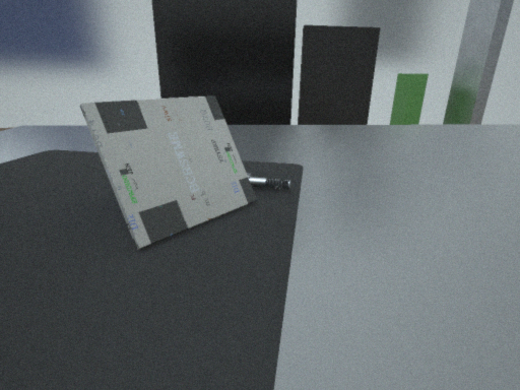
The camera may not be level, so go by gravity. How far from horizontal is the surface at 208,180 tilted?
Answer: roughly 59°
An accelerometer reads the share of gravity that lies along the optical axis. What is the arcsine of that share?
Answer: roughly 21°
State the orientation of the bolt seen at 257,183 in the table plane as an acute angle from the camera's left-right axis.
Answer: roughly 11°
